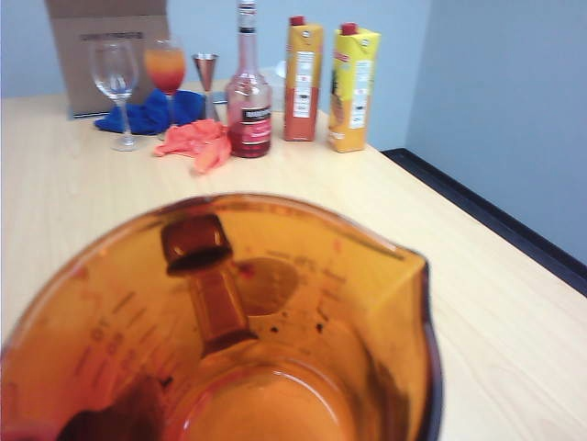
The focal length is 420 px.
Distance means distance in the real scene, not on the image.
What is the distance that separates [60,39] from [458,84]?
189.2 centimetres

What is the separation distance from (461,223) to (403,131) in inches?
84.80

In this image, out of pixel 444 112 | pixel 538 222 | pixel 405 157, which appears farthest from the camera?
pixel 405 157

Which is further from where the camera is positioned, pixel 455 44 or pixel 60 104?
pixel 455 44

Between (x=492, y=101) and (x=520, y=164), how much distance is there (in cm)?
33.3

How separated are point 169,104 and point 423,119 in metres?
1.938

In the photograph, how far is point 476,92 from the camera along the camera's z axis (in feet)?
6.828

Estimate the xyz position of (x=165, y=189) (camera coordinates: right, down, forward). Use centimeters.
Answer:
(-23.4, -5.2, 73.3)

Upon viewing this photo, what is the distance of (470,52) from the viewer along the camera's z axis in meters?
2.075

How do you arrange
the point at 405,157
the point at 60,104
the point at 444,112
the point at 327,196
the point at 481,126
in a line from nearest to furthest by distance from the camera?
the point at 327,196 < the point at 60,104 < the point at 481,126 < the point at 444,112 < the point at 405,157

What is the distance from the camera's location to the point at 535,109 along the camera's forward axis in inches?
70.54

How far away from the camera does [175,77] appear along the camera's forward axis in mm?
847

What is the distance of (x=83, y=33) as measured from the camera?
0.893 metres

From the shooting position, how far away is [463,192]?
2.316 meters

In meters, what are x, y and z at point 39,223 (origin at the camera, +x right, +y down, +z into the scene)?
(-0.392, 0.007, 0.635)

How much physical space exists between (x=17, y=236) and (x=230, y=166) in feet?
1.208

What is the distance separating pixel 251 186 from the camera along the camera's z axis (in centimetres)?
75.4

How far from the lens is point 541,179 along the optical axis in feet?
6.021

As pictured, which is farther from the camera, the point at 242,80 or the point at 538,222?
the point at 538,222

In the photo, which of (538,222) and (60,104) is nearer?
(60,104)

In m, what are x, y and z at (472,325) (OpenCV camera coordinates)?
(0.201, 0.123, 0.484)

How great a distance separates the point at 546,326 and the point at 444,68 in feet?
6.807

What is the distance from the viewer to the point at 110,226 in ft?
2.083
